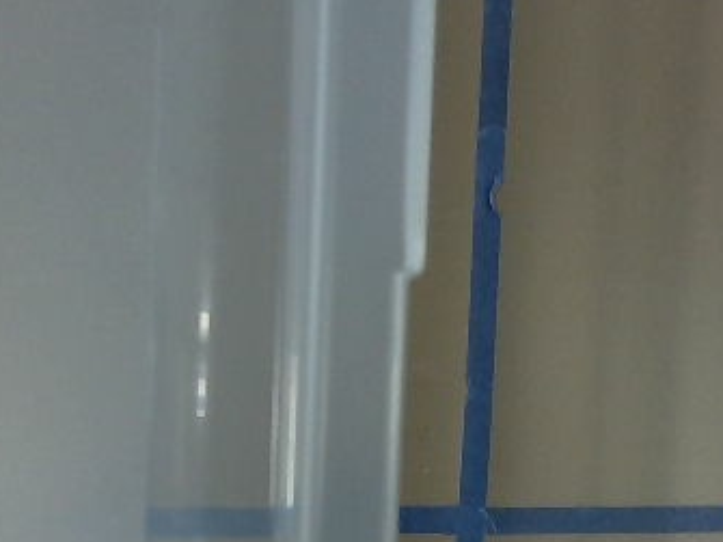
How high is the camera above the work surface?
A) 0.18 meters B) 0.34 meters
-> B
